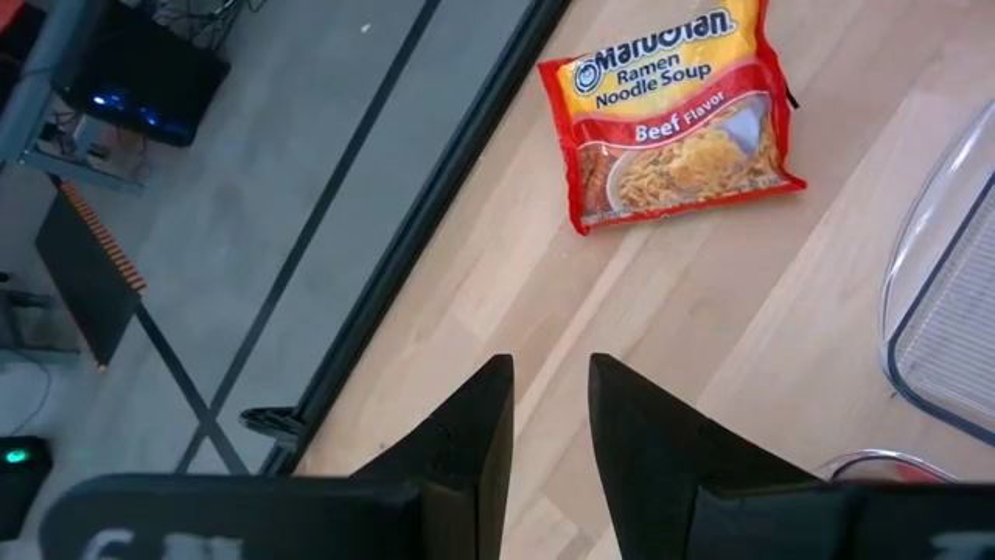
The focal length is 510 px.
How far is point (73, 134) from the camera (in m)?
2.662
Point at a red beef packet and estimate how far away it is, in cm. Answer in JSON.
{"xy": [677, 115], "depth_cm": 29.3}
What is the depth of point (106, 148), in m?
2.872
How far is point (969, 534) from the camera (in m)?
0.036
